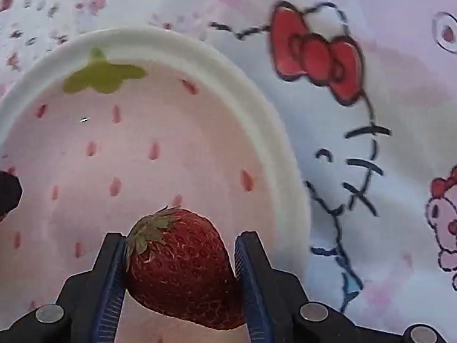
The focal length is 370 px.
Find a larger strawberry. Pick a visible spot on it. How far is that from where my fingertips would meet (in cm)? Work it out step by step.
Where the fingertips would meet: at (184, 251), depth ≈ 12.9 cm
Larger strawberry: at (182, 268), depth ≈ 10.0 cm
Forward = object depth - fingertip depth = 10.0 - 12.9 = -2.9 cm
Right of the fingertips ≈ -0.1 cm
Down from the fingertips ≈ -0.3 cm
Straight-line distance = √(forward² + right² + down²) = √((-2.9)² + (-0.1)² + (-0.3)²) = 2.9 cm
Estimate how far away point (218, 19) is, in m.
0.16
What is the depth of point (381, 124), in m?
0.12
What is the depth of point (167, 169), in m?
0.17
